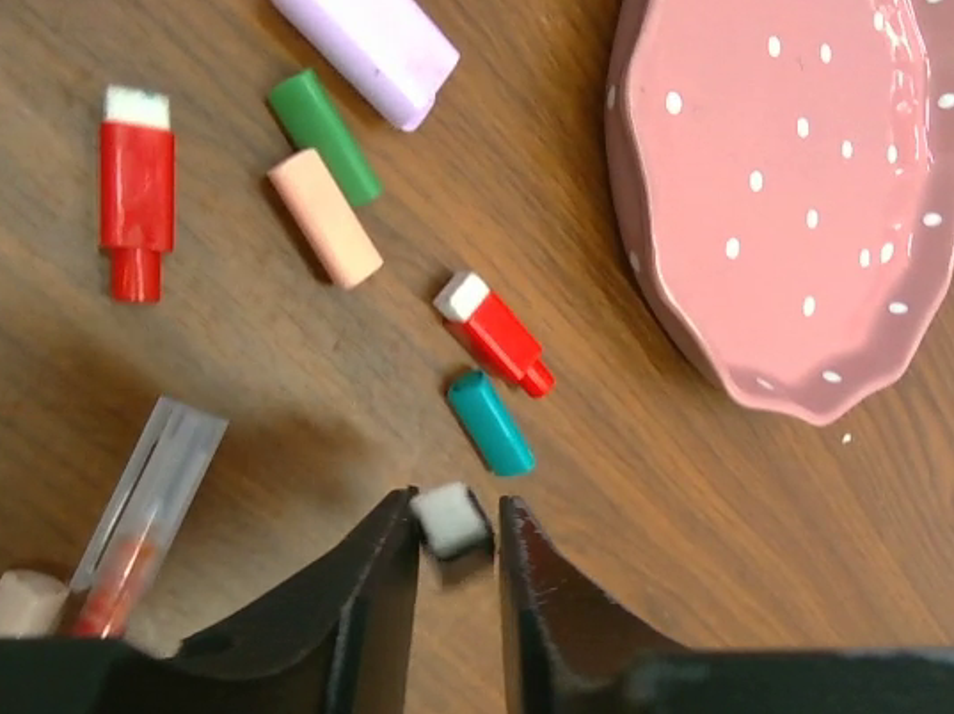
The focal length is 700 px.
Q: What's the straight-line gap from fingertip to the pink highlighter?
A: 10.8 centimeters
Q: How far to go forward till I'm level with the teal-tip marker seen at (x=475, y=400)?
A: 4.1 centimeters
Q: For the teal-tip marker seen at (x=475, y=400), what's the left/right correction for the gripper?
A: 0.3 centimeters right
